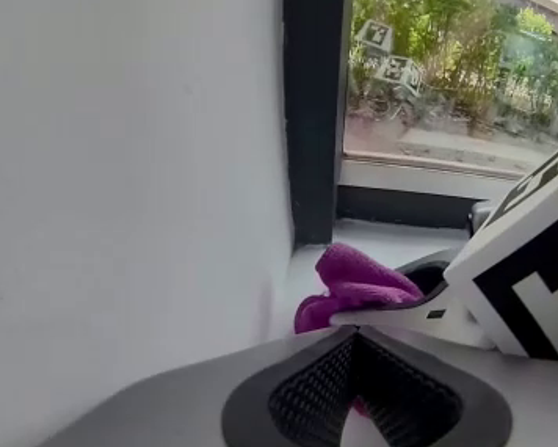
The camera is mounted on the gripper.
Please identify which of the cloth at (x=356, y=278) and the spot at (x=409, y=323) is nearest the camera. spot at (x=409, y=323)
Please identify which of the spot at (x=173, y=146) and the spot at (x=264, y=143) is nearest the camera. spot at (x=173, y=146)
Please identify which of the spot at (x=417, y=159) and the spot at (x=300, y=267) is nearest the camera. spot at (x=300, y=267)
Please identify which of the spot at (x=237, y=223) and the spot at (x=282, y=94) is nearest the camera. spot at (x=237, y=223)
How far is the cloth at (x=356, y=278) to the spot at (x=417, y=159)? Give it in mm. 242
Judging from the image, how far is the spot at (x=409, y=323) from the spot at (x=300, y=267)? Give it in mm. 156
